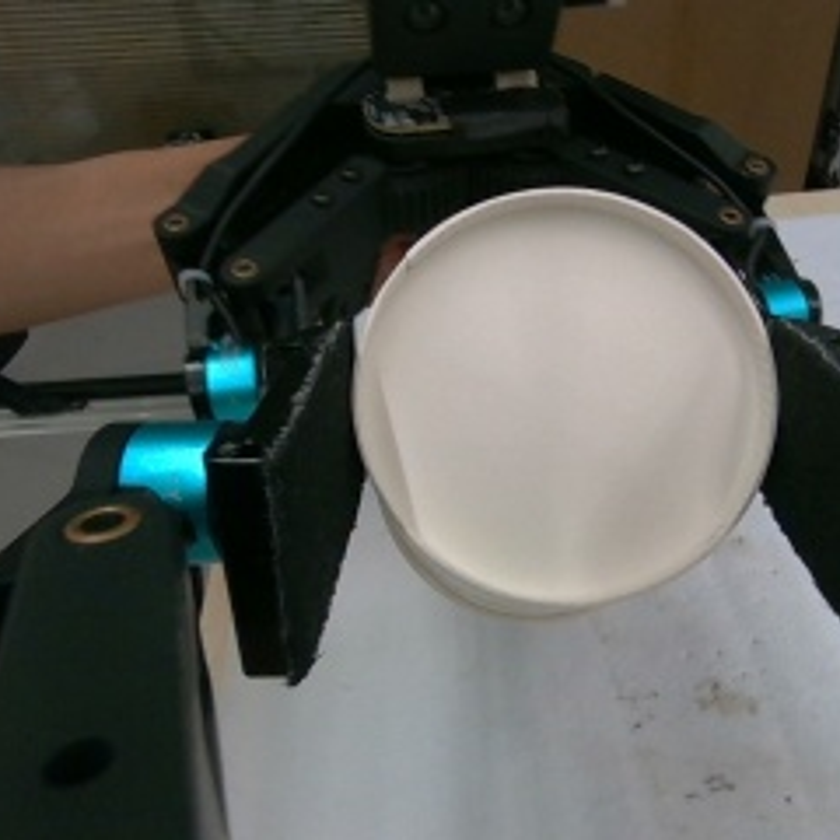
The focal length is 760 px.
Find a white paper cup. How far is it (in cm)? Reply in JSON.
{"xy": [568, 393], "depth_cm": 9.9}
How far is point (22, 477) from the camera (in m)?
1.219
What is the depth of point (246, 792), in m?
0.243
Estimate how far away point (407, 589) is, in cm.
30.8
